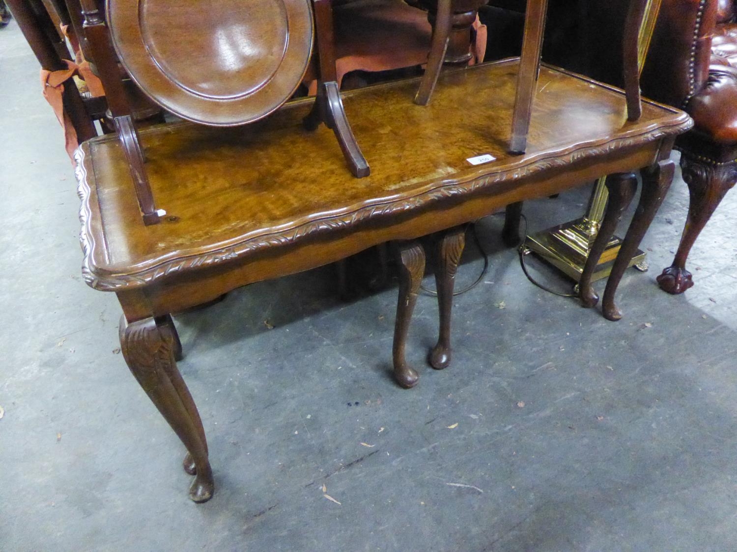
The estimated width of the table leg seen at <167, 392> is 5.6 cm.
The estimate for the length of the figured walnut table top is 97.2 cm.
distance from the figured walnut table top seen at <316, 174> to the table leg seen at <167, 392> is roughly 40.3 cm
